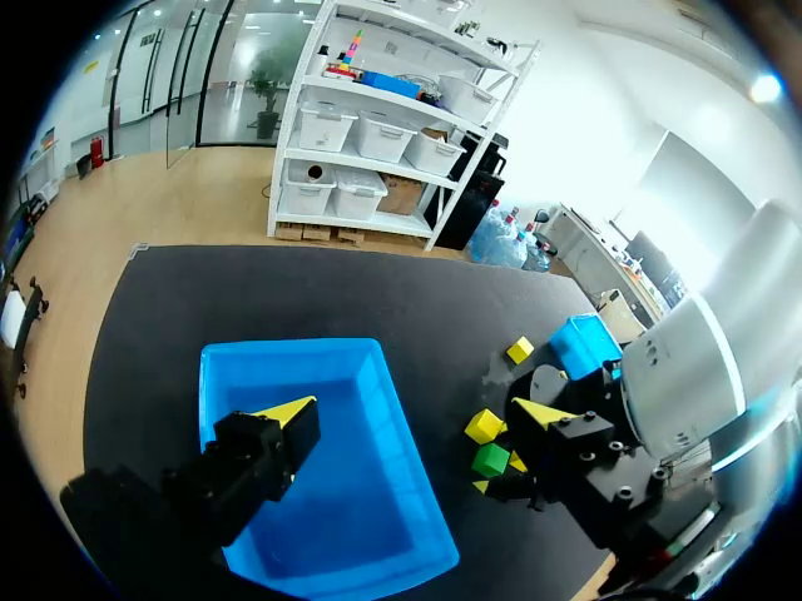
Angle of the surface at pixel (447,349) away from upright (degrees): 90°
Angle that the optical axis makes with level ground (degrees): 42°
